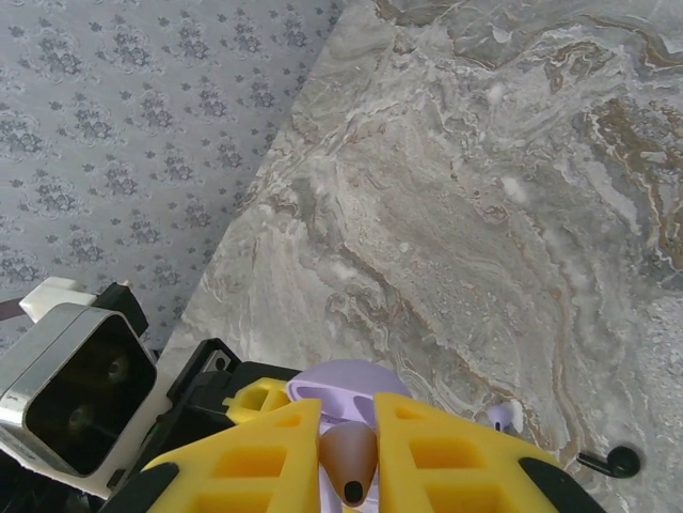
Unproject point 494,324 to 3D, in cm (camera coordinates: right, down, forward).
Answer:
(11.8, 5.2, 32.4)

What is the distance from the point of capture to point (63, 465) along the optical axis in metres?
0.136

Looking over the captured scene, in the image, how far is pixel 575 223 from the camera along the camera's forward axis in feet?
1.007

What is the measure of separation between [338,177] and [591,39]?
0.954 ft

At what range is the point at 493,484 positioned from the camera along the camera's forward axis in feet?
0.190

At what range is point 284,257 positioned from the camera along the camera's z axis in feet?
1.795

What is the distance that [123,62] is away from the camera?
22.52 inches

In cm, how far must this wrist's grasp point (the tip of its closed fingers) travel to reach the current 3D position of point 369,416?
4.1

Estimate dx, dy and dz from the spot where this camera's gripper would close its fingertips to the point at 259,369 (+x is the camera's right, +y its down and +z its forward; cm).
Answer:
(-3.7, 1.3, 8.8)

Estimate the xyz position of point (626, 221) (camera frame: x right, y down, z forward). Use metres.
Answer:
(0.195, -0.024, 0.284)

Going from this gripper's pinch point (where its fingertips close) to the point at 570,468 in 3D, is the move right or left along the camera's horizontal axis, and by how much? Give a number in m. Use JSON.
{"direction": "right", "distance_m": 0.142}

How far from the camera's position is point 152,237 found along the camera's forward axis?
676 mm

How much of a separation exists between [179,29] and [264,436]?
67.4 centimetres

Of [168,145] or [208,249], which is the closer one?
[168,145]

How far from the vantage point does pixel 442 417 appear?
0.077m

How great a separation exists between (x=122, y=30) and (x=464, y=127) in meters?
0.480

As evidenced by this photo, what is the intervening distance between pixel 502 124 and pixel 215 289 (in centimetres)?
46.7

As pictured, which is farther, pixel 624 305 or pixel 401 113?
pixel 401 113

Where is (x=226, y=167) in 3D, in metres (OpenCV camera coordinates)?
(-0.197, -0.152, 0.707)

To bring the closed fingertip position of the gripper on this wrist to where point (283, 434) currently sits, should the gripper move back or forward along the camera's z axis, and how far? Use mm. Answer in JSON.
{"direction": "back", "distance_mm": 21}

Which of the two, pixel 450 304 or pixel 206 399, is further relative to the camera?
pixel 450 304

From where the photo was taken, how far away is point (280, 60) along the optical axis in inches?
27.41

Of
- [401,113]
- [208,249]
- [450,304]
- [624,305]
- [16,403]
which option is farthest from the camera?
[208,249]

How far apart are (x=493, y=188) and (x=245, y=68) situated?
486 mm

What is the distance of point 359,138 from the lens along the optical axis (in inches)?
20.58

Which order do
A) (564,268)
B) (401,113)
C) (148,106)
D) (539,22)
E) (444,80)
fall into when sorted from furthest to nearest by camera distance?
(148,106) → (401,113) → (444,80) → (539,22) → (564,268)

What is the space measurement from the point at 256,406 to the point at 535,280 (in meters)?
0.233
